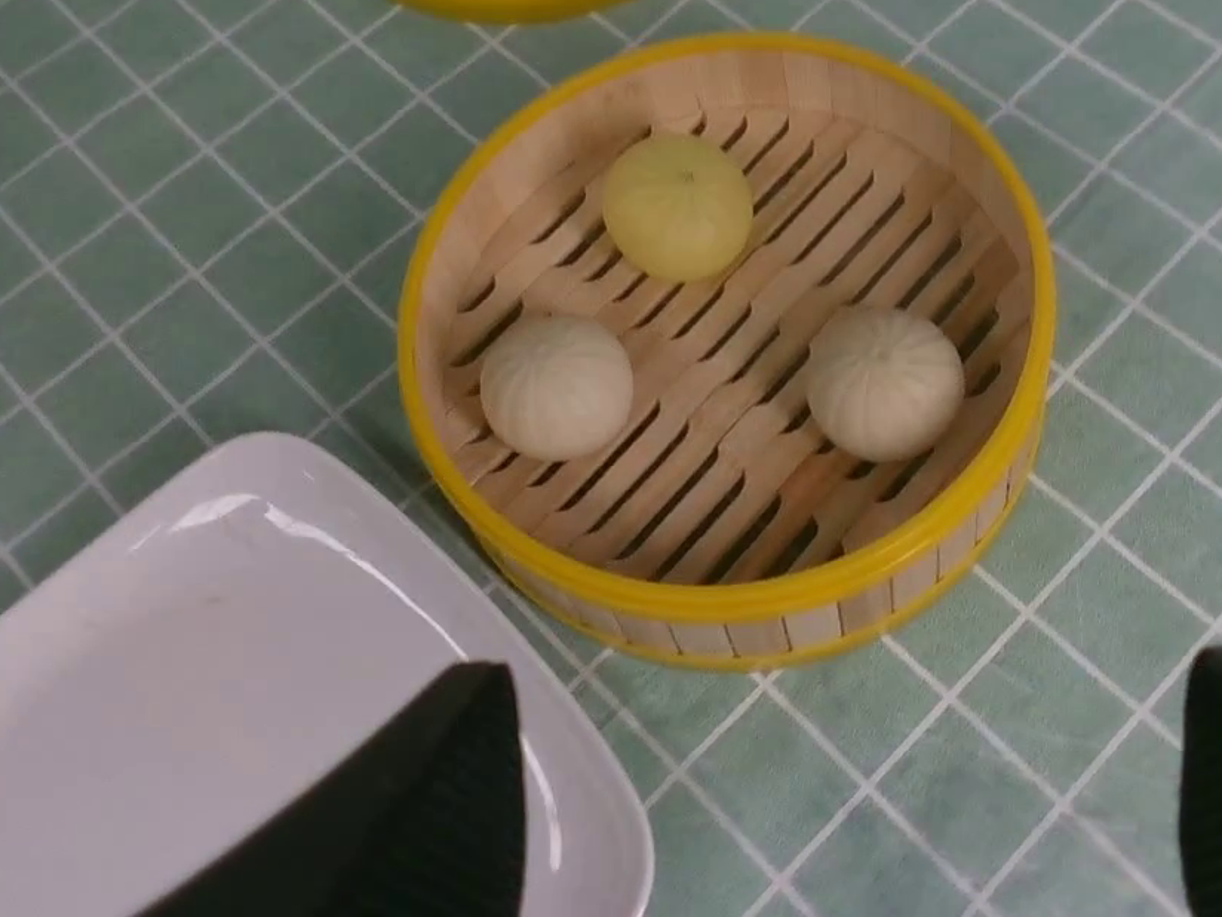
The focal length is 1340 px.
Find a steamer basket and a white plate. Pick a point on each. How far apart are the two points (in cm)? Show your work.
Steamer basket: at (728, 548), depth: about 45.7 cm
White plate: at (162, 696), depth: about 46.8 cm
Offset across the image: about 20.3 cm
Depth offset = 46.8 - 45.7 = 1.1 cm
Total distance = sqrt(offset across the image^2 + depth offset^2) = sqrt(20.3^2 + 1.1^2) = 20.3 cm
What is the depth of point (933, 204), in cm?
51.1
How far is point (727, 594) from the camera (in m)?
0.408
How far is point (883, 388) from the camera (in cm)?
43.9
